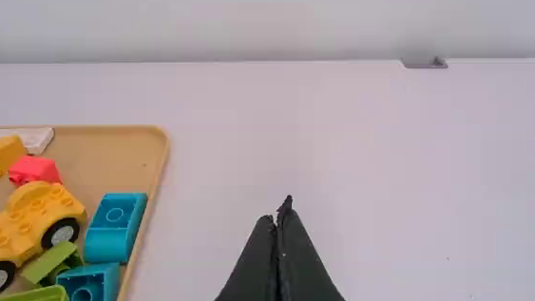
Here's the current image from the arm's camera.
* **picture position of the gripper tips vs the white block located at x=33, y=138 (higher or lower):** lower
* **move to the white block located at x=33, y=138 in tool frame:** 258mm to the left, 138mm down and 261mm forward
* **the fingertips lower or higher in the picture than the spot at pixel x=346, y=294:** higher
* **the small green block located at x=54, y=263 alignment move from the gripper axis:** 152mm to the left and 140mm down
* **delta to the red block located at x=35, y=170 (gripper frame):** 213mm to the left, 128mm down and 193mm forward
